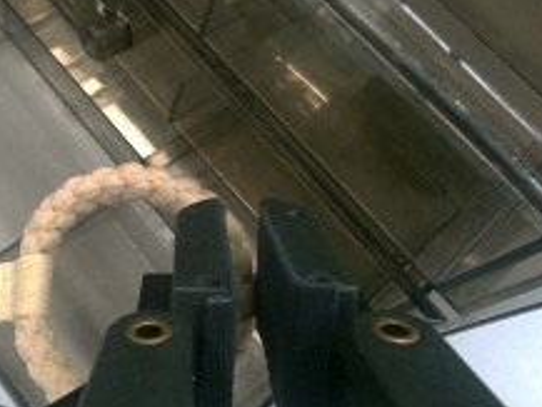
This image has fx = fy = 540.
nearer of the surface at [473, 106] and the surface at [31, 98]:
The surface at [473, 106]
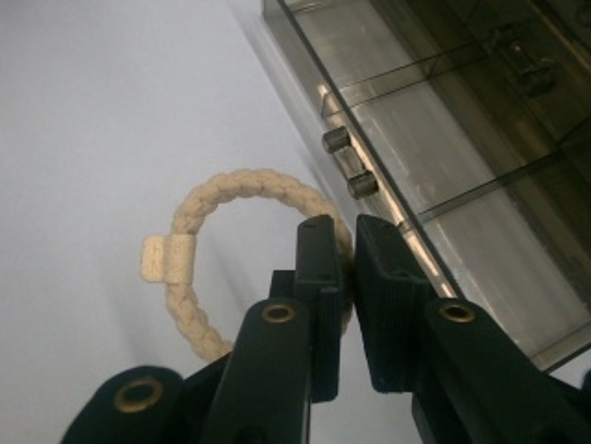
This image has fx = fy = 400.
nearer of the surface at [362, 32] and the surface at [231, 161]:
The surface at [231, 161]
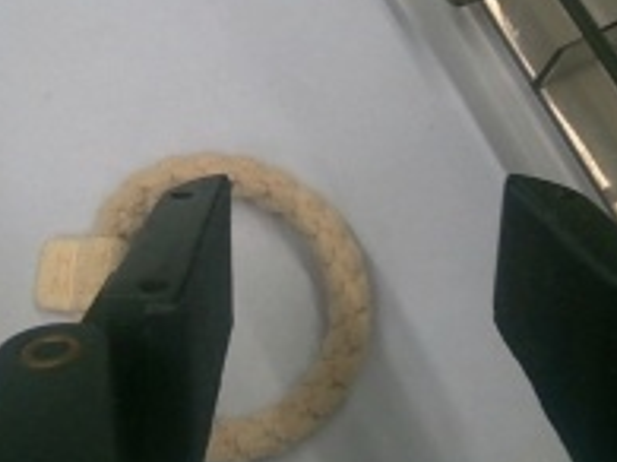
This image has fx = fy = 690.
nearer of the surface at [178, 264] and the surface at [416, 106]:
The surface at [178, 264]
